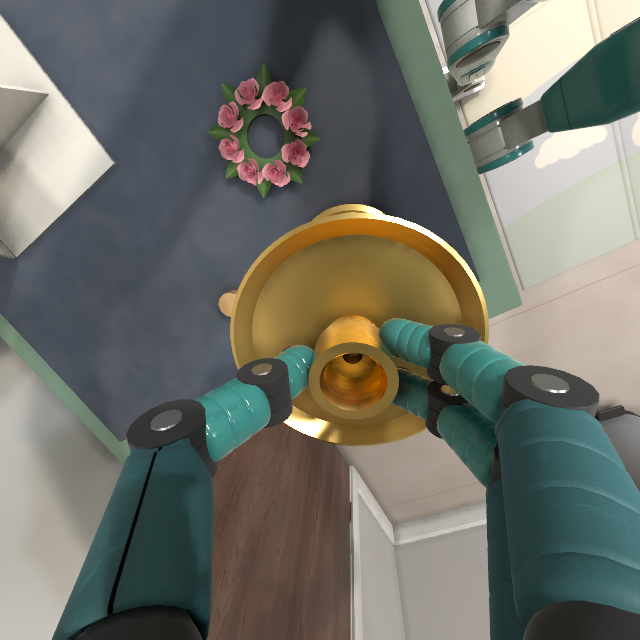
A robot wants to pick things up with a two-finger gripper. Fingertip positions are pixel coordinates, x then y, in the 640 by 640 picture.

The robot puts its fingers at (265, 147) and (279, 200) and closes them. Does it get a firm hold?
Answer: Yes

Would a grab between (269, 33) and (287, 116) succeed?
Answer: No

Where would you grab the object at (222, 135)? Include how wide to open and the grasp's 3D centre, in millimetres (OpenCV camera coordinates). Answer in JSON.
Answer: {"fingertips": [[241, 56], [262, 135]], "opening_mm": 65, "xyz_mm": [-65, -215, 284]}

